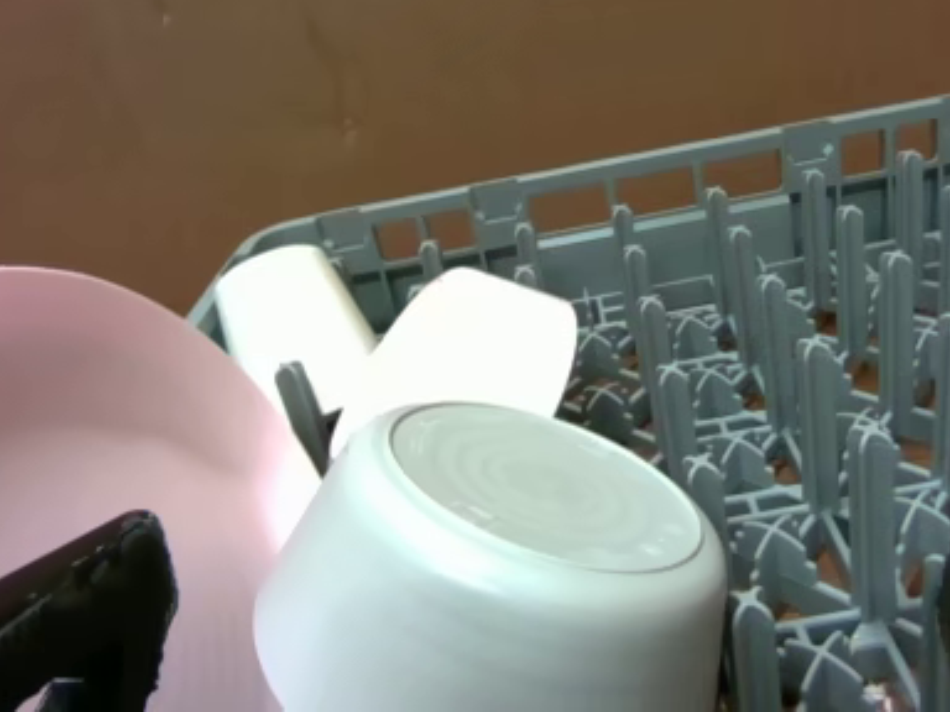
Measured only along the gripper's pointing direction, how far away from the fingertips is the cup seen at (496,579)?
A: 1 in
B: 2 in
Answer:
B
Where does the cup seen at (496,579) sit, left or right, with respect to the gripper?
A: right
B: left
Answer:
B
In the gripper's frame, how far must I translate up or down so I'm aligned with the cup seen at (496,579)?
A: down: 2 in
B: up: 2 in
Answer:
A
